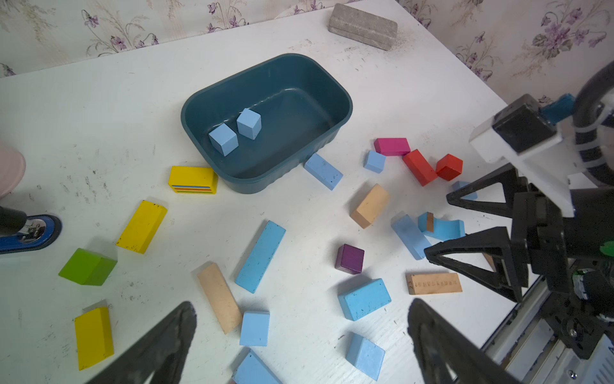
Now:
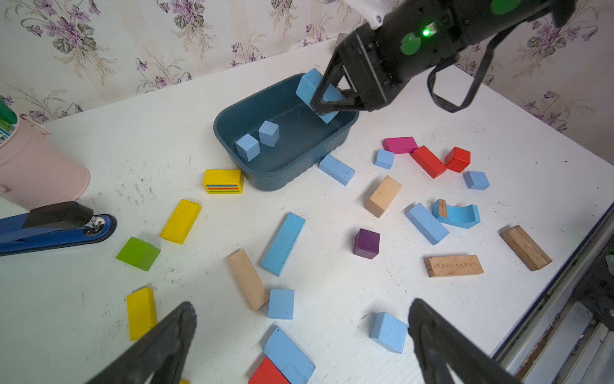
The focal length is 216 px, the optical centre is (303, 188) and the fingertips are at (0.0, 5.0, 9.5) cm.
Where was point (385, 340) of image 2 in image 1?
[361, 367]
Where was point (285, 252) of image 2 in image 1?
[262, 267]
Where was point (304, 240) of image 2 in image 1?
[284, 252]
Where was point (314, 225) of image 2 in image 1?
[295, 235]
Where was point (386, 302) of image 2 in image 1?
[364, 320]
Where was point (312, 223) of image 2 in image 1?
[293, 232]
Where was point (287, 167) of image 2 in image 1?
[268, 173]
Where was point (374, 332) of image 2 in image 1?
[351, 355]
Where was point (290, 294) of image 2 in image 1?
[265, 317]
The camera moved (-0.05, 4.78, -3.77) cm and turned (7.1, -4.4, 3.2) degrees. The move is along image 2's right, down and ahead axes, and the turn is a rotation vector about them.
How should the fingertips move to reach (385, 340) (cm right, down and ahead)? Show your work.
Match in image 1: (361, 367)
Lens distortion: small
With the camera's turn undone = (361, 367) rotated by (-7.1, 4.4, -3.2) degrees = (400, 419)
Parallax in y = 419 − 340 = 79 px
Pixels from centre = 419 − 188 = 231 px
Depth = (focal length × move down − pixels from centre × move ahead) / parallax = (216 × 4.78 − 231 × (-3.77)) / 79 = (1032.48 − (-870.87)) / 79 = 1903.35 / 79 = 24.1 cm
Right of the camera ≈ 9.2 cm
Down from the camera ≈ 15.9 cm
Offset = (right, down, depth) − fingertips = (9.2, 15.9, 24.1) − (0.0, 5.0, 9.5) = (9.2, 10.9, 14.6) cm
Between the fingers? no
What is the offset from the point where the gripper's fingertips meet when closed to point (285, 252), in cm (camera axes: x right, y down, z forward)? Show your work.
Match in image 1: (262, 267)
Lens distortion: small
With the camera's turn undone = (262, 267) rotated by (-7.1, 4.4, -3.2) degrees = (283, 300)
Parallax in y = 300 − 252 = 48 px
Pixels from centre = 300 − 188 = 112 px
Depth = (focal length × move down − pixels from centre × move ahead) / parallax = (216 × 4.78 − 112 × (-3.77)) / 48 = (1032.48 − (-422.24)) / 48 = 1454.72 / 48 = 30.3 cm
Right of the camera ≈ -2.5 cm
Down from the camera ≈ 8.3 cm
Offset = (right, down, depth) − fingertips = (-2.5, 8.3, 30.3) − (0.0, 5.0, 9.5) = (-2.5, 3.3, 20.8) cm
Between the fingers? no
